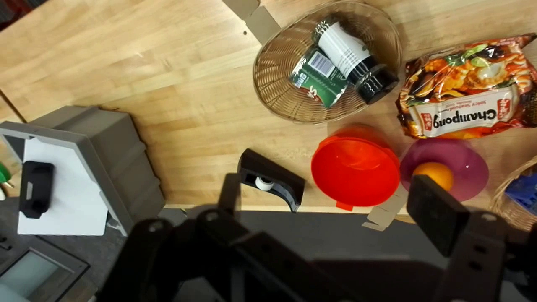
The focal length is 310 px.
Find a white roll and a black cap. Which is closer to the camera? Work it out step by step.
White roll: at (263, 185), depth: about 61.9 cm
Black cap: at (383, 81), depth: about 37.5 cm
Depths: 37.5 < 61.9
Answer: black cap
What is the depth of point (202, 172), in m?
0.760
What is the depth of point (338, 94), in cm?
42.5
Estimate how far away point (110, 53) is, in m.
0.642
